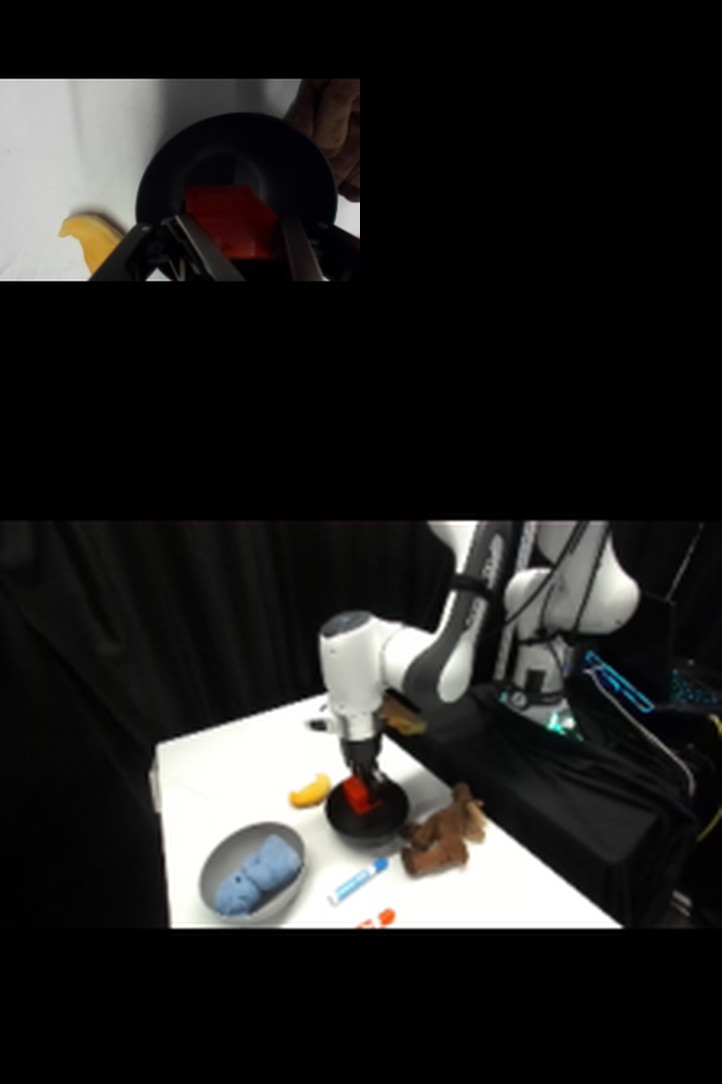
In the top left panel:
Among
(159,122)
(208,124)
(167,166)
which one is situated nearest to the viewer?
(208,124)

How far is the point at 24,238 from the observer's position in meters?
0.243

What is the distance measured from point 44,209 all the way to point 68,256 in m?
0.067

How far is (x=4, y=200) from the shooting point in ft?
0.759

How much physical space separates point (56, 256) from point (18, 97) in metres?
0.191

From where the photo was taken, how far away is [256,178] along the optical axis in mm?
219

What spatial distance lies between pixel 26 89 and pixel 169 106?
150 millimetres

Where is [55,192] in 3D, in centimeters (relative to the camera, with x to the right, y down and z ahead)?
(-14.8, 1.1, 22.9)

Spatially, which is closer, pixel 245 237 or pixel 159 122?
pixel 245 237

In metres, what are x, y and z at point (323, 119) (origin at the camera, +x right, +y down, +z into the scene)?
(0.133, -0.058, 0.181)

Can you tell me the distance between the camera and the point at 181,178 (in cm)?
21.6

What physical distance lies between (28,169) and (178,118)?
18.2 cm

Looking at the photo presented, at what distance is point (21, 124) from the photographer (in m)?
0.211

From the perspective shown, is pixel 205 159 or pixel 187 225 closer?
pixel 187 225

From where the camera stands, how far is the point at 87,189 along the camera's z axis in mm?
228

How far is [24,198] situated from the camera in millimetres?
231

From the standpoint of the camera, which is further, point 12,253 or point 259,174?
point 12,253

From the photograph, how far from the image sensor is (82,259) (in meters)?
0.250

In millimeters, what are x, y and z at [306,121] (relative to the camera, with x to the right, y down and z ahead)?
(124, -61, 192)

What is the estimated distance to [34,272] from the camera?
0.835 feet

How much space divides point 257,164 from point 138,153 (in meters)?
0.132

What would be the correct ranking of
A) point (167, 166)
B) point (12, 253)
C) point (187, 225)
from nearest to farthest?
1. point (187, 225)
2. point (167, 166)
3. point (12, 253)

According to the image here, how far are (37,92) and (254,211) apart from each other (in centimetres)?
24.1
